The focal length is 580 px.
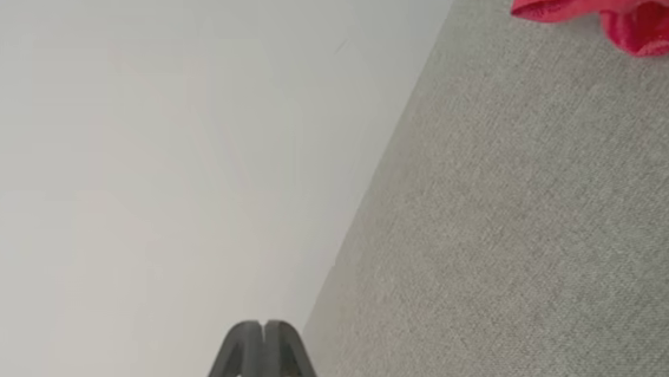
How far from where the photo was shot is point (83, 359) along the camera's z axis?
0.671 meters

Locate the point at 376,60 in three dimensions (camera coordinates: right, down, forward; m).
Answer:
(0.040, -0.124, 0.594)

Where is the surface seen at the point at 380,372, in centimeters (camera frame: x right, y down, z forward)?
(2.5, 10.0, 31.4)

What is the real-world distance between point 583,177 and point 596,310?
47 mm

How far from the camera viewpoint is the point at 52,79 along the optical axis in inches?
20.71

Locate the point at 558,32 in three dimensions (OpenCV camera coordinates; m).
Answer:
(0.090, -0.062, 0.254)

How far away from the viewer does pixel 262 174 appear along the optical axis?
0.620 metres

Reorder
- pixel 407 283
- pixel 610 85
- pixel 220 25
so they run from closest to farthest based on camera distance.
pixel 610 85 → pixel 407 283 → pixel 220 25

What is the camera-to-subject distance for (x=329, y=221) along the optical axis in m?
0.663

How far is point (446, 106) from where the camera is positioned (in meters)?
0.333

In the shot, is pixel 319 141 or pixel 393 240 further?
pixel 319 141

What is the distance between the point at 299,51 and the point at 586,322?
433 millimetres

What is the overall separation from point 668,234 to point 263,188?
48.1 centimetres

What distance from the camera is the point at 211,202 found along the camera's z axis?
2.035 feet

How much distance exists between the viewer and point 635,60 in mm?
209

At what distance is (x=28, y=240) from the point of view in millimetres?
587

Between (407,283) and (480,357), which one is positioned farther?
(407,283)

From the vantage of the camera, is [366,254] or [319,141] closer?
[366,254]

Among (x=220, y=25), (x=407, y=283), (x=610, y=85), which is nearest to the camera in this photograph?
(x=610, y=85)

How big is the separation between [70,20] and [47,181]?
163 mm

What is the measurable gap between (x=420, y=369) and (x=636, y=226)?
0.407 ft

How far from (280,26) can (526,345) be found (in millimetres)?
421

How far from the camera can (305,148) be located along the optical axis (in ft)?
2.027
